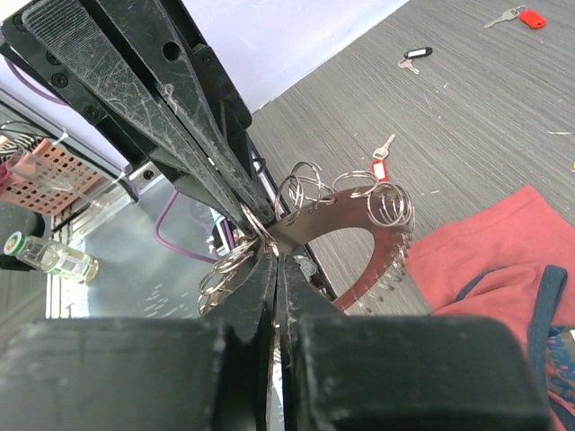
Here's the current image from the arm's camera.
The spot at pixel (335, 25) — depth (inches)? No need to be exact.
30 inches.

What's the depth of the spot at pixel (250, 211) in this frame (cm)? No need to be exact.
15 centimetres.

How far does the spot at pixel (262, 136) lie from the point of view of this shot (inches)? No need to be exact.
29 inches.

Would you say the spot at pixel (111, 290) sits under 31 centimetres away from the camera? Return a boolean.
False

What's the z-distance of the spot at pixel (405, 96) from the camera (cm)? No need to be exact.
61 centimetres.

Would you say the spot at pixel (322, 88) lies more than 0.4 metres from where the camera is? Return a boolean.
True

